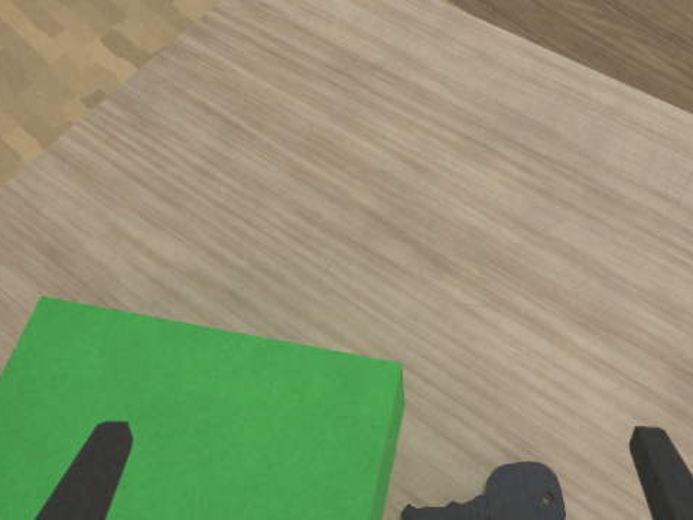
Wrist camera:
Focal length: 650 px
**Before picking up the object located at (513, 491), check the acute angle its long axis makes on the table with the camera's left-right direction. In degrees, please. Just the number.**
4

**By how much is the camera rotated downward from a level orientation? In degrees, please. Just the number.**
61

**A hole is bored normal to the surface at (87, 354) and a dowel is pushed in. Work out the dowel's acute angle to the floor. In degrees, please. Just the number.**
90

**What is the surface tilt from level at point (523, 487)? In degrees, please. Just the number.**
0

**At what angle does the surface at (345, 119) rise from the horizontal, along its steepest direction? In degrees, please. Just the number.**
0

